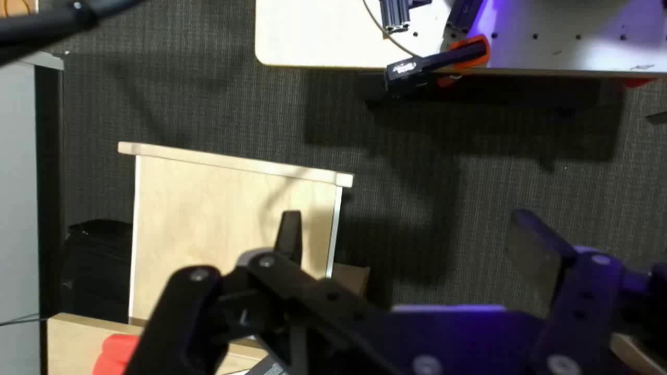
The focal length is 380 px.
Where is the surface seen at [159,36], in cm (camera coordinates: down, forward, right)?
(-55.5, 139.7, -64.3)

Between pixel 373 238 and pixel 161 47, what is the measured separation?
3.391 feet

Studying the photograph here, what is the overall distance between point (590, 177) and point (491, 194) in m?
0.285

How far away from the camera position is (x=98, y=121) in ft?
4.894

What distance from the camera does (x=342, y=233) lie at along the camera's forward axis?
1329 mm

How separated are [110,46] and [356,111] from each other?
971 mm

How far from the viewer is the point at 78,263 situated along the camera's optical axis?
1287mm

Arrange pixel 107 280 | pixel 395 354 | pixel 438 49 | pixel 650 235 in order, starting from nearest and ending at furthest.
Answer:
pixel 395 354
pixel 438 49
pixel 650 235
pixel 107 280

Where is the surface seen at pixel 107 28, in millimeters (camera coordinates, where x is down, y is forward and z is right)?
(-601, 1436, -856)

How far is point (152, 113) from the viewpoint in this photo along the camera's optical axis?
4.720 feet

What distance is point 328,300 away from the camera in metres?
0.091

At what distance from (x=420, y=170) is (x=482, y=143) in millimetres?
208

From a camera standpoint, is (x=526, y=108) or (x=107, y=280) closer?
(x=526, y=108)

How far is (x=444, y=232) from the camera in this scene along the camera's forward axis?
126.1 cm

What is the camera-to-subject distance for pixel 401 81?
44.9 cm

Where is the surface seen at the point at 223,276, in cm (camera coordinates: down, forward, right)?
(2.6, 11.4, -3.3)

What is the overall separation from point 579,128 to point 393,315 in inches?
51.38

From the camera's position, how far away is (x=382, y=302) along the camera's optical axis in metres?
1.324

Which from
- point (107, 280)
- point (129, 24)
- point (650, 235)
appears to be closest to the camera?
point (650, 235)

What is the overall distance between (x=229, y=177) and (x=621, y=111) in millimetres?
1153

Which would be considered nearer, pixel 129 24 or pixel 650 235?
pixel 650 235

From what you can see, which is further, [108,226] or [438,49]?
[108,226]

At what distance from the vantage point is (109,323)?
2.267 feet
